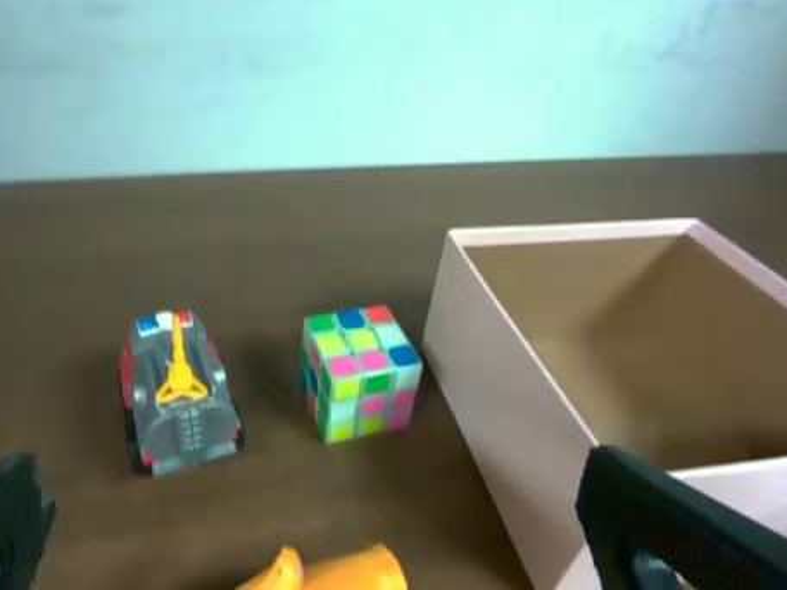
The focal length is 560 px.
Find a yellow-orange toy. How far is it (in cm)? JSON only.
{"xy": [373, 564], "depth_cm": 22.1}
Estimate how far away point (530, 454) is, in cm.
27.0
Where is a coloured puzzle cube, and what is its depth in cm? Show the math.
Pixel: (361, 363)
Endpoints: (348, 310), (374, 432)
Size in the image = √((374 − 348)² + (432 − 310)²) = 125 px
Physical size ≈ 7.6 cm
Depth = focal length × physical size ÷ size in the image = 560 × 7.6 ÷ 125 = 34.0 cm
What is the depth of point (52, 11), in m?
0.514
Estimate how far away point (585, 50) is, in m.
0.651
